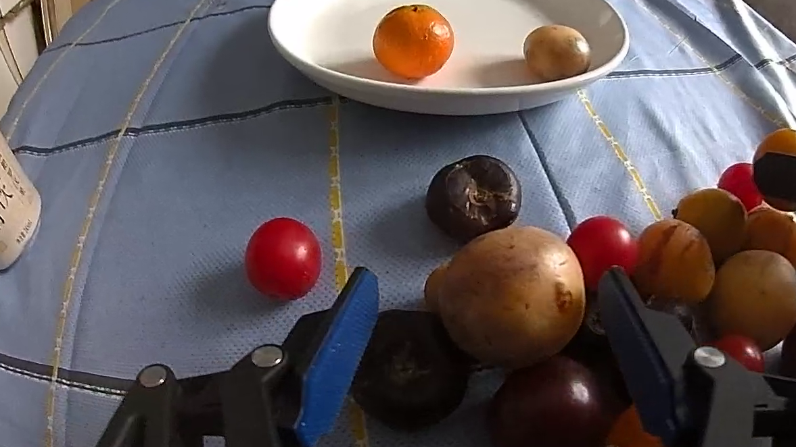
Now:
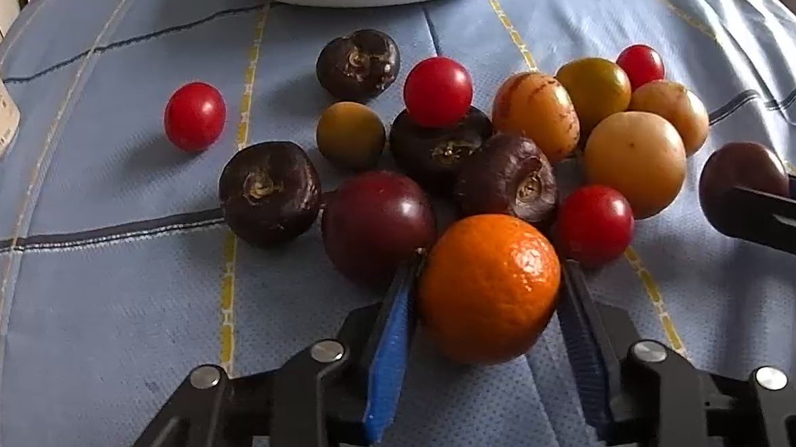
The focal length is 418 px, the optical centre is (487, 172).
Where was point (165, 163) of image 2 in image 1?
[243, 305]
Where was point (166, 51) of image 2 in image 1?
[218, 149]
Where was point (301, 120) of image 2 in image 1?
[409, 264]
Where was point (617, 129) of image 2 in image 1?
[748, 275]
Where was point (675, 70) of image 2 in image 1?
hidden
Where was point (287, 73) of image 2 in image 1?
[379, 196]
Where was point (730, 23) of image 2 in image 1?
[795, 108]
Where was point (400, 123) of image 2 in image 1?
hidden
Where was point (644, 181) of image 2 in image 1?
[772, 325]
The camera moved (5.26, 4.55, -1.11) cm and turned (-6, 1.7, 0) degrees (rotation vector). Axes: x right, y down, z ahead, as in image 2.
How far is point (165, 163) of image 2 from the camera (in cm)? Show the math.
Same point in image 1: (243, 305)
Lens distortion: too large to triangulate
Estimated depth ~ 15.8 cm
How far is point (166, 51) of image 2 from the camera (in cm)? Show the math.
Same point in image 1: (218, 149)
Lens distortion: too large to triangulate
Estimated depth ~ 20.6 cm
